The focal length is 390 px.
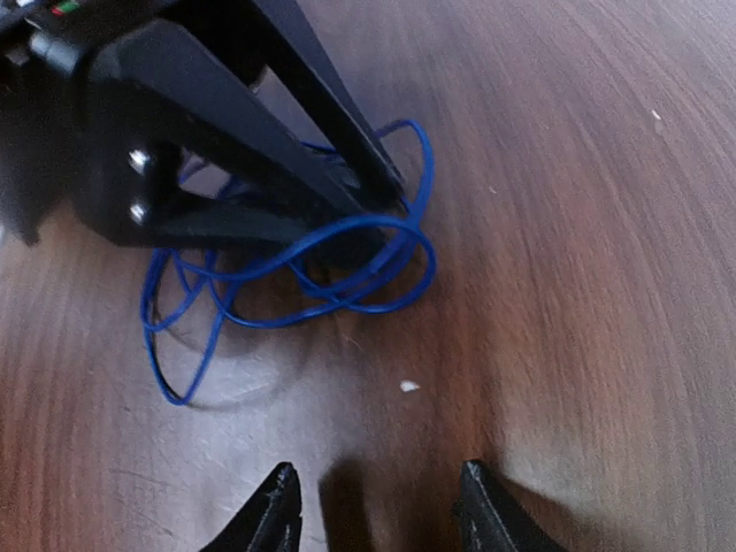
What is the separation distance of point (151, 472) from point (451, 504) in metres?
0.10

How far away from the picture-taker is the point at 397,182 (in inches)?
4.46

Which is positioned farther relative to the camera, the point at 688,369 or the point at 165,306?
the point at 165,306

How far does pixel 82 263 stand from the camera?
0.16 meters

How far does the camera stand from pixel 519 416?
0.10 meters

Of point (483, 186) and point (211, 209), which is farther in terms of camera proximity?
point (483, 186)

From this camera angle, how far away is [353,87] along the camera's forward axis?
0.544 feet

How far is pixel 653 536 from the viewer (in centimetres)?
7.5

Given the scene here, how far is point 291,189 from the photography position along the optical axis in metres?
0.09

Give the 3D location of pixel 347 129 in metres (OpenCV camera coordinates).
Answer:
(-0.007, -0.040, 0.102)

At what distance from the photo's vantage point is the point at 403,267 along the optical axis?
0.409 ft

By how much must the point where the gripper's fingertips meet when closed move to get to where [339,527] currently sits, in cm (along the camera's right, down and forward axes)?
(-1.1, 1.8, 0.4)

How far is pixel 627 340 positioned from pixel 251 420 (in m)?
0.12

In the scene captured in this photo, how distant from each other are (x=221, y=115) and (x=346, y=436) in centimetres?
9.0

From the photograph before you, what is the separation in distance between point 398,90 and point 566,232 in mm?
95

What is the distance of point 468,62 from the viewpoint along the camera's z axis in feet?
0.53

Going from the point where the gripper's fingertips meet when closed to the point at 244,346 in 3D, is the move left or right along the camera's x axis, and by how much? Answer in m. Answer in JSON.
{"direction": "left", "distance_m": 0.045}

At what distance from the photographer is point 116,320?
140 mm

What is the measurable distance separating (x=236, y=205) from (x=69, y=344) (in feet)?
0.40

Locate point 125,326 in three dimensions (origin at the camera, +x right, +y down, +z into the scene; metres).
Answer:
(-0.103, 0.022, 0.138)

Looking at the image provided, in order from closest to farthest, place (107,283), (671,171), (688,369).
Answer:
(688,369) → (671,171) → (107,283)

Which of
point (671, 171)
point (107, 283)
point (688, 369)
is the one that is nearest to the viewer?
point (688, 369)

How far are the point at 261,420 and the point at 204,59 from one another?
0.10 metres

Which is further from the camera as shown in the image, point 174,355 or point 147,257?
point 147,257

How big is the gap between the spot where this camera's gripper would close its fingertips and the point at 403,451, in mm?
13

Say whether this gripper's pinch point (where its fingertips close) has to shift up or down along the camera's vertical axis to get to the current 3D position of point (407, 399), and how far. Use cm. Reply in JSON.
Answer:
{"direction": "up", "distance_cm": 1.8}

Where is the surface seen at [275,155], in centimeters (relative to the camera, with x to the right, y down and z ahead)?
(-2.0, -2.5, 7.7)
